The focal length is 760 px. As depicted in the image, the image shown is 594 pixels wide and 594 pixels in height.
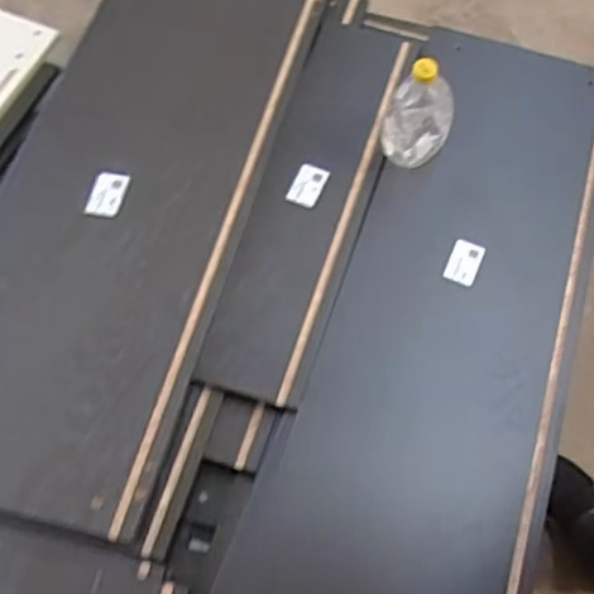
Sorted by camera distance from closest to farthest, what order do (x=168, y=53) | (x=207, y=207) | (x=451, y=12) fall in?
(x=207, y=207), (x=168, y=53), (x=451, y=12)

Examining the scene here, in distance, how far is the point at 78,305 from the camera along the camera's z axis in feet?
3.263

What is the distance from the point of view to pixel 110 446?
92.0cm

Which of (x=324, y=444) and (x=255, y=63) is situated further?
(x=255, y=63)

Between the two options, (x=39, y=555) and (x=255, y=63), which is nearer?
(x=39, y=555)

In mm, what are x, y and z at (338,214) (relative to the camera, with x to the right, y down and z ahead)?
(58, -117, 1068)

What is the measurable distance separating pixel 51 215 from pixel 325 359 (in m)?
0.401

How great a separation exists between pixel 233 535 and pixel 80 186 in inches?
19.35

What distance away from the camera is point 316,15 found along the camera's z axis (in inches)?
45.73

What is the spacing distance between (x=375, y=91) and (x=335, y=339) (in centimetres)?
41.0

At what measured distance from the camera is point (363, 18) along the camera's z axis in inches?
47.87

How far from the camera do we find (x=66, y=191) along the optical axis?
105.9 centimetres

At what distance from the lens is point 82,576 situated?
90.5cm

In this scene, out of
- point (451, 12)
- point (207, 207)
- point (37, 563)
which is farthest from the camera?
point (451, 12)

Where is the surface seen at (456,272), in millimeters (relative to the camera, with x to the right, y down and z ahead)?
(214, -33, 1007)

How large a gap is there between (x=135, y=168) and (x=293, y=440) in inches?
16.76

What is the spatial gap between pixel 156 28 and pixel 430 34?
0.432 meters

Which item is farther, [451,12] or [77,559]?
[451,12]

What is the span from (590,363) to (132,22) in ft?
3.161

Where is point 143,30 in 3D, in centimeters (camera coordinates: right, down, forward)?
(-23.4, -40.8, 117.2)

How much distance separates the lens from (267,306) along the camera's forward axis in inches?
39.92

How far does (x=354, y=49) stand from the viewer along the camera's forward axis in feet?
3.832

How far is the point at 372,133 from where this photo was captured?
110.4 centimetres
